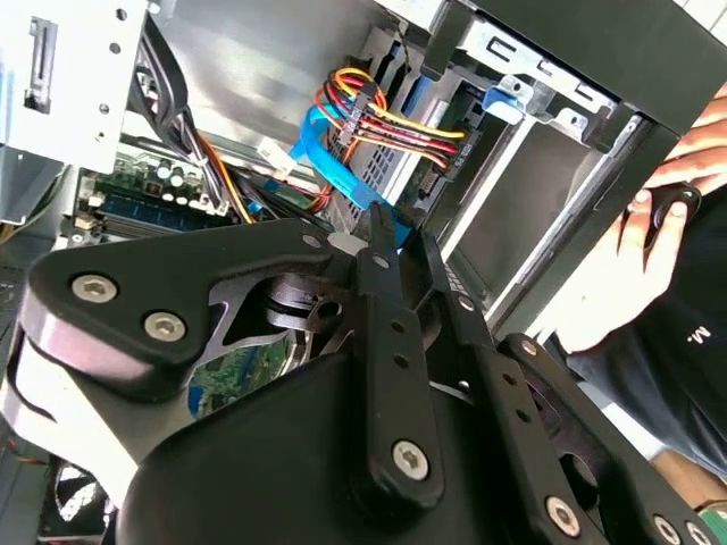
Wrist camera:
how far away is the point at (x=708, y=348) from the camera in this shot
Approx. 54.5cm.
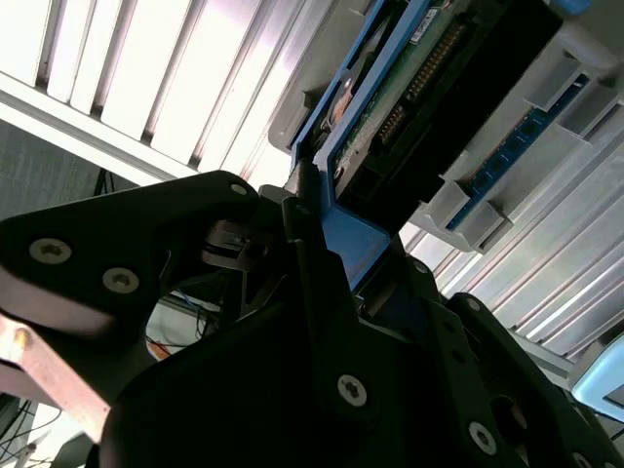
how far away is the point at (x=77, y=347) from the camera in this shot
Approx. 6.7cm.
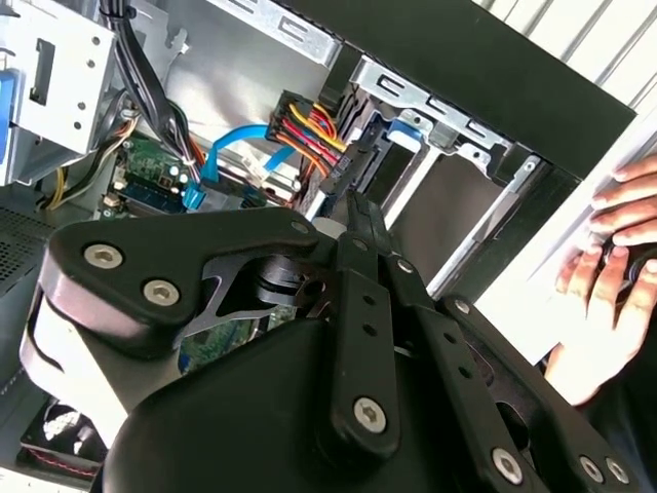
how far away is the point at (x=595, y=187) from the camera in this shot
Approx. 38.7cm.
